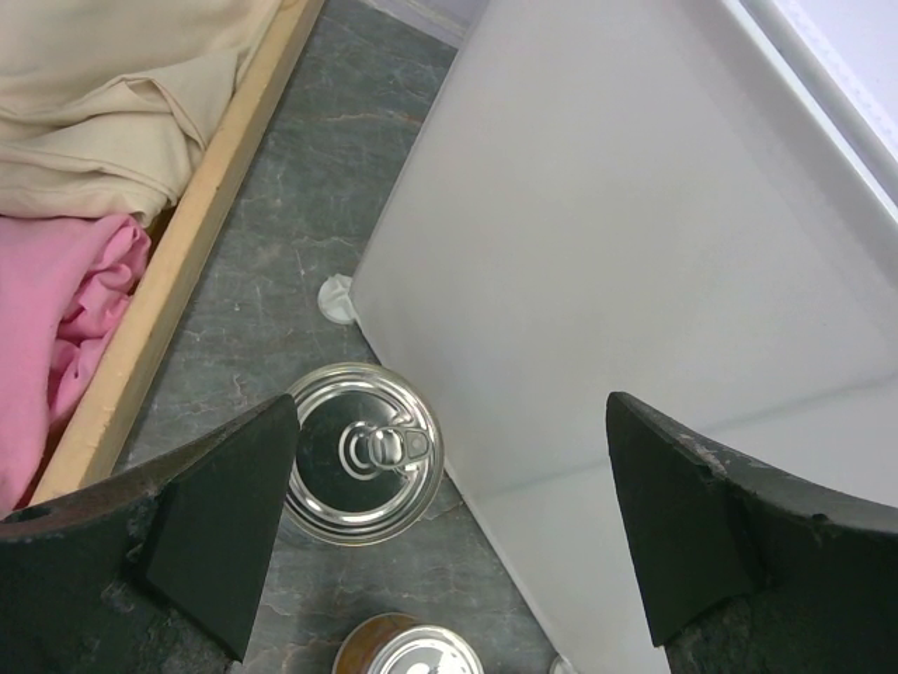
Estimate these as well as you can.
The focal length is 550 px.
[request] Do I correct left or right to get aligned with the round can at (390, 645)?
Options: left | right
[reply] left
[request] how far away is the round can at (390, 645) from the camera in this shot
Options: 26 cm | 18 cm | 12 cm | 8 cm
[reply] 26 cm
